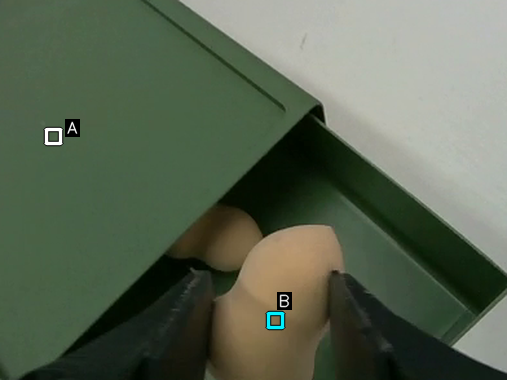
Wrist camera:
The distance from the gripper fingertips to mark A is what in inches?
5.9 in

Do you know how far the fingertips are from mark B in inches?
0.5 in

